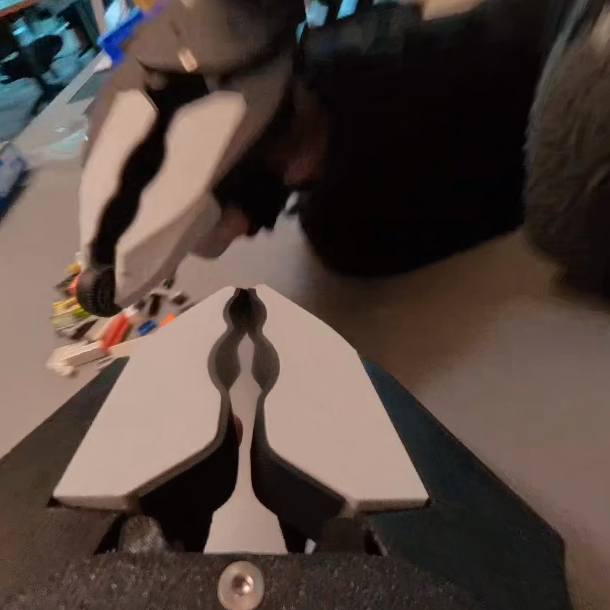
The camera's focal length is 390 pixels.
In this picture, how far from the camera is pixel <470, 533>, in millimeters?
63 mm
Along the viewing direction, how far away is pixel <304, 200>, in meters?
0.333 m
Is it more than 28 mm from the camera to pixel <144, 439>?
yes
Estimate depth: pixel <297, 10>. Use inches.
6.4 in
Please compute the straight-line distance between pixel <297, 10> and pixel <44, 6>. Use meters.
3.385 m
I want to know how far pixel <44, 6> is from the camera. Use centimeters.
240.1 cm
